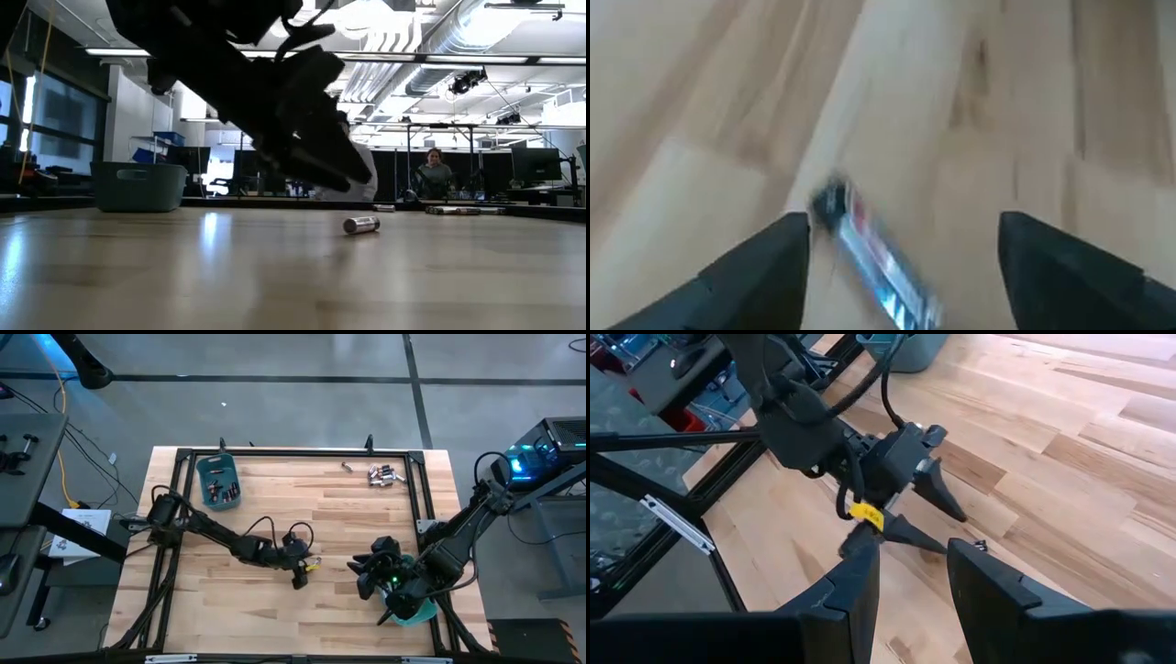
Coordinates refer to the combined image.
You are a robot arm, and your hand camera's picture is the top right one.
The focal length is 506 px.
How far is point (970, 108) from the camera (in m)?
0.18
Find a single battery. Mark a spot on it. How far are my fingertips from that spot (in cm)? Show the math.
Where the fingertips would meet: pixel (911, 236), depth ≈ 11.0 cm
Single battery: pixel (878, 265), depth ≈ 14.8 cm
Forward = object depth - fingertip depth = 14.8 - 11.0 = 3.8 cm
Right of the fingertips ≈ -0.6 cm
Down from the fingertips ≈ 1.5 cm
Distance = √(forward² + right² + down²) = √(3.8² + (-0.6)² + 1.5²) = 4.1 cm
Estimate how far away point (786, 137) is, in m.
0.17
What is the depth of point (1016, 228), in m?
0.10
